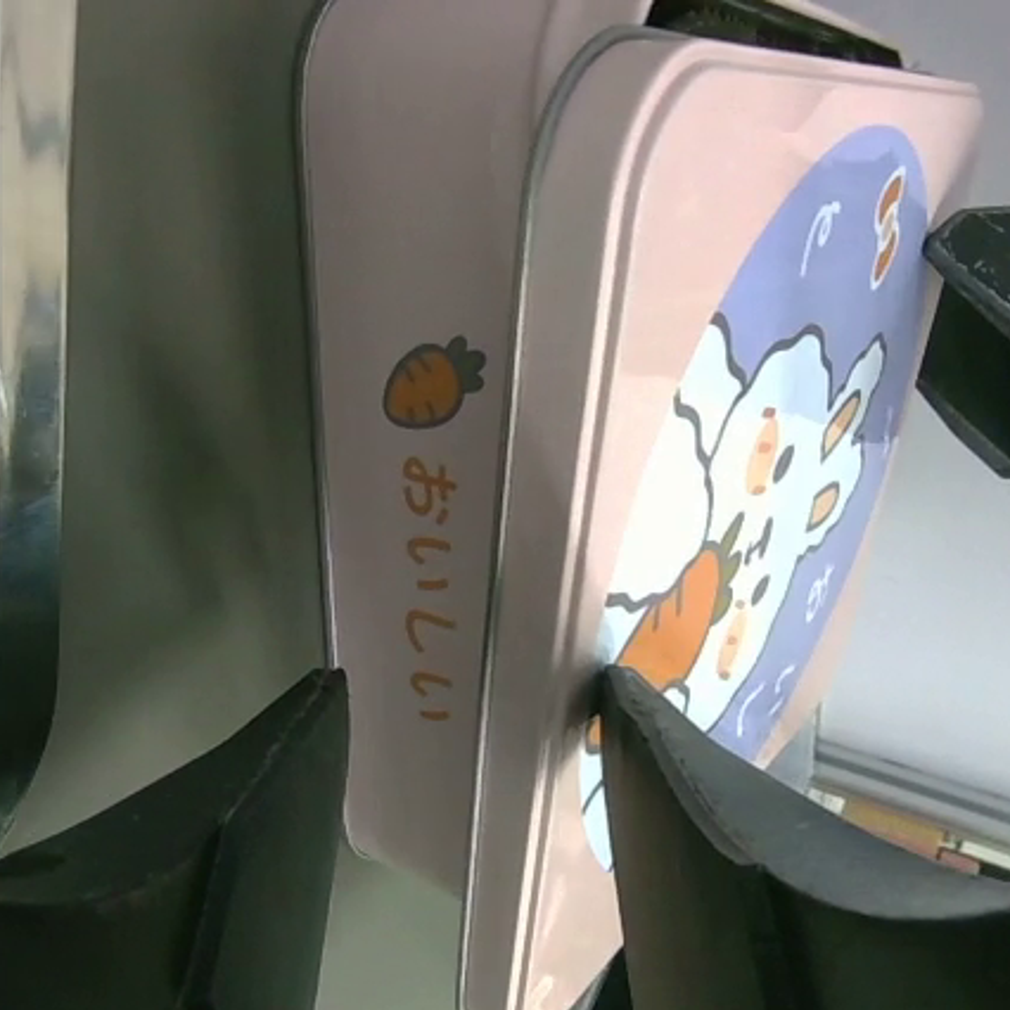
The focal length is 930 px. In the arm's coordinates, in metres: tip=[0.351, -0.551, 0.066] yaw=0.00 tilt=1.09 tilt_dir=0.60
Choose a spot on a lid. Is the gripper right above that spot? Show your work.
Lid: at (733, 202)
Going straight down, the gripper lands at: (471, 689)
Gap right in the image ≈ 0.025 m
Gap up in the image ≈ 0.073 m
Image right, in the arm's axes = (cos(yaw), sin(yaw)) = (cos(0.00), sin(0.00)) = (1.000, 0.000)
Image up, in the arm's axes = (-sin(yaw), cos(yaw)) = (0.000, 1.000)
Move = gap right · image right + gap up · image up = 0.025 · (1.000, 0.000) + 0.073 · (0.000, 1.000) = (0.025, 0.073) m
Target = tip + move = (0.351, -0.551) + (0.025, 0.073) = (0.376, -0.478) m
Length of the move = √(0.025² + 0.073²) = 0.077 m
Lined up (within 0.02 m)? 0.077 ≥ 0.02, so no
